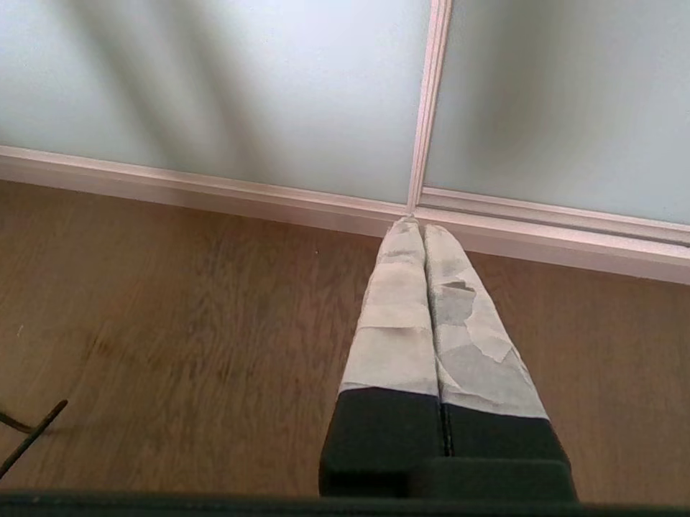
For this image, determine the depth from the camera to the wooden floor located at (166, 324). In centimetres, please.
about 78.1 centimetres
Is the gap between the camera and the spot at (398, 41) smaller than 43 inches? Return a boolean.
true
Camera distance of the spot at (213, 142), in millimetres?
about 722 millimetres
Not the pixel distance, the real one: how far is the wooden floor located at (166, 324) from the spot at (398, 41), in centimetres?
about 57.1 centimetres
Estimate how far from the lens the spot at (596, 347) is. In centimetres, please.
about 74.0 centimetres
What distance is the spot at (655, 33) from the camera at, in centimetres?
about 41.1 centimetres
